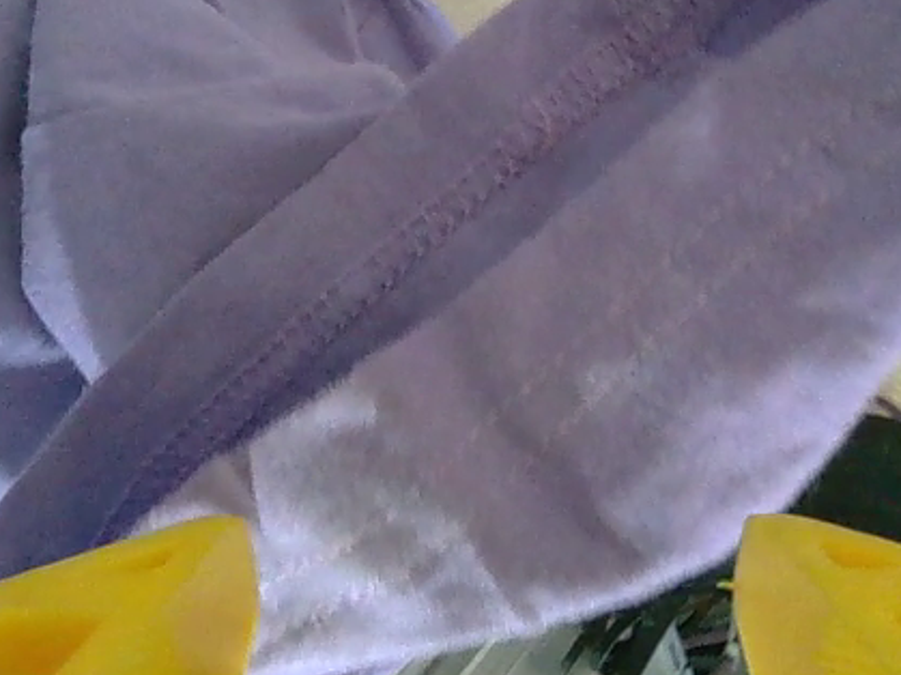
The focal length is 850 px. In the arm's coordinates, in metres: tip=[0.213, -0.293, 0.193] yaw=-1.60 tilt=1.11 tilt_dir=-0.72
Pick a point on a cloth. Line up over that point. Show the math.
Cloth: pixel (512, 308)
Going straight down, the gripper lands at: (404, 557)
Gap right in the picture: about 0.005 m
Gap up in the picture: about 0.029 m
Picture right, in the arm's axes = (cos(yaw), sin(yaw)) = (cos(-1.60), sin(-1.60)) = (-0.029, -1.000)
Picture up, in the arm's axes = (-sin(yaw), cos(yaw)) = (1.000, -0.029)
Move = gap right * picture right + gap up * picture up = 0.005 * (-0.029, -1.000) + 0.029 * (1.000, -0.029) = (0.029, -0.006) m
Target = tip + move = (0.213, -0.293) + (0.029, -0.006) = (0.242, -0.299) m
Length of the move = sqrt(0.029^2 + (-0.006)^2) = 0.030 m
Lined up to begin with (within 0.02 m)? 0.030 >= 0.02, so no
